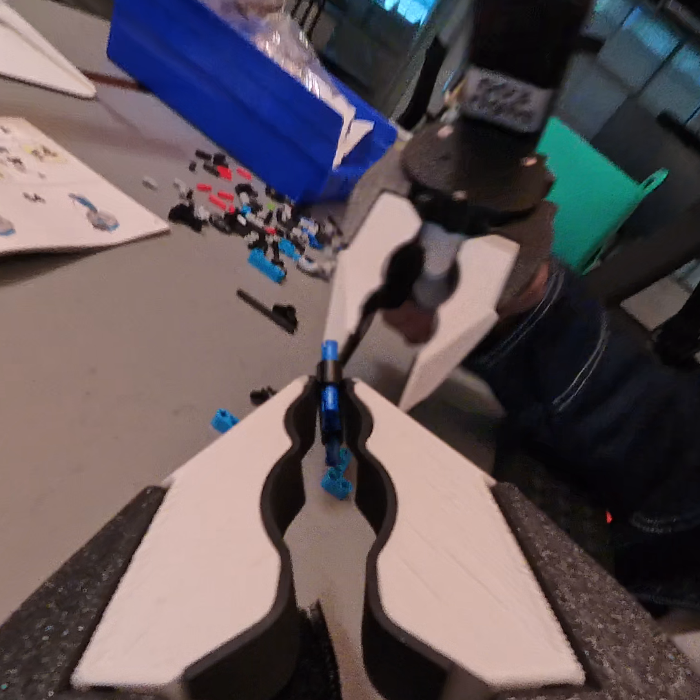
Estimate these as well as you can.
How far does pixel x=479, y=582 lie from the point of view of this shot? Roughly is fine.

Along the camera's viewing axis, pixel x=479, y=582 is 7 cm out.

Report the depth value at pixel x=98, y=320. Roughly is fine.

The camera sees pixel x=98, y=320 at a depth of 27 cm.

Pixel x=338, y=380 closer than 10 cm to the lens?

No

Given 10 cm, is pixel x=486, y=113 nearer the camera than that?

No

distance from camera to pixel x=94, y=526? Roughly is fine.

Pixel x=94, y=526 appears at a camera distance of 18 cm.

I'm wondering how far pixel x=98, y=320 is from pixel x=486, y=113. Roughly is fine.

A straight line from pixel x=486, y=113 to pixel x=98, y=320 would be 22 cm long.

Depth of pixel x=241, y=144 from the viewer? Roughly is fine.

Along the camera's viewing axis, pixel x=241, y=144 is 59 cm out.

